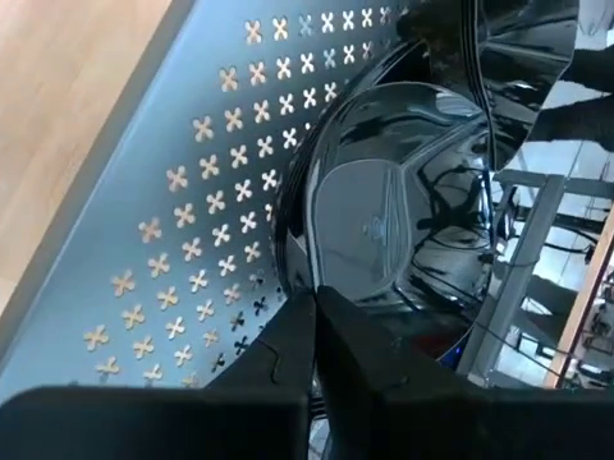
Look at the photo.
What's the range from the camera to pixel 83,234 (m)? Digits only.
0.098

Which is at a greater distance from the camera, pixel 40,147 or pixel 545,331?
pixel 545,331

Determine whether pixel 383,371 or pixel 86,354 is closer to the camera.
pixel 383,371

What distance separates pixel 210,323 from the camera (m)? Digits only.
0.135

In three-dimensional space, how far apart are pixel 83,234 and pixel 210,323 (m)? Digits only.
0.053

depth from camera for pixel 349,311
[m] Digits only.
0.091

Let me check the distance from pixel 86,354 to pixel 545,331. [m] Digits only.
2.654

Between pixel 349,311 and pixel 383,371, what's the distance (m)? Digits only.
0.026

